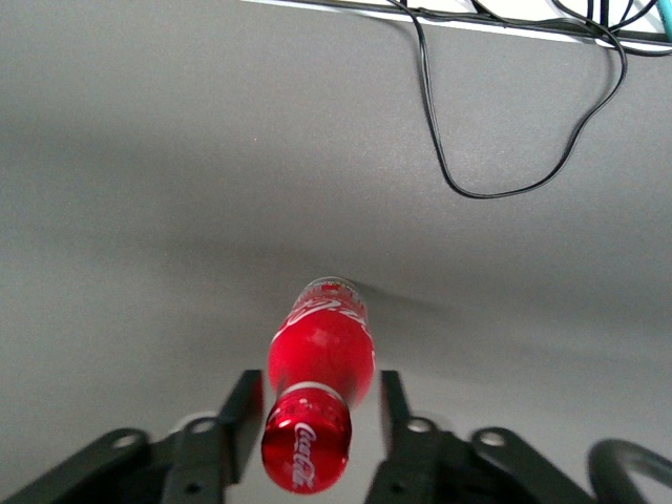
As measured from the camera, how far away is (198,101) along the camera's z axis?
287 millimetres

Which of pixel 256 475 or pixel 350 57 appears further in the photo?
pixel 256 475

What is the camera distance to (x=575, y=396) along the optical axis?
11.84 inches

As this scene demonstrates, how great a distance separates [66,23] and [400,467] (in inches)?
13.97

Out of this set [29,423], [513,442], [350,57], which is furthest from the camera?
[29,423]

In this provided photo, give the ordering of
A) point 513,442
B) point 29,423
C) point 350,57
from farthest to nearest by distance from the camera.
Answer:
point 29,423
point 350,57
point 513,442

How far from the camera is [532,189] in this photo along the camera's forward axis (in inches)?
11.36

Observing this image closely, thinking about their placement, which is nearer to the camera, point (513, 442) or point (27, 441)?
point (513, 442)

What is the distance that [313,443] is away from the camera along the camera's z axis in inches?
4.67

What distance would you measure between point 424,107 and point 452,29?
0.056m

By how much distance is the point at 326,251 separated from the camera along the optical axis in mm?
295

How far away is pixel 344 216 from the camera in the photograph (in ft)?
0.959

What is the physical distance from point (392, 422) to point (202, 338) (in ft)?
0.726

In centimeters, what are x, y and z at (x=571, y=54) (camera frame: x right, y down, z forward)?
(16.2, -13.9, 28.0)

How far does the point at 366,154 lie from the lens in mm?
289

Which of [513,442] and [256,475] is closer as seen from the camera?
[513,442]

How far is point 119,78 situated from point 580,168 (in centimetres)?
33.6

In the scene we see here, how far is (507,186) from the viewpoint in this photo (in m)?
0.289

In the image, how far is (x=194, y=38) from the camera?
0.284 metres

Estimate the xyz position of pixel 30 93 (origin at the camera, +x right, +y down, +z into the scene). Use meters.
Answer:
(-0.223, -0.114, 0.289)

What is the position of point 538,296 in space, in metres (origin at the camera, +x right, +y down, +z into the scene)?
(0.144, 0.032, 0.295)

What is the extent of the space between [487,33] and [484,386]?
0.255 m

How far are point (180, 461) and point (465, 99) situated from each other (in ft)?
0.912
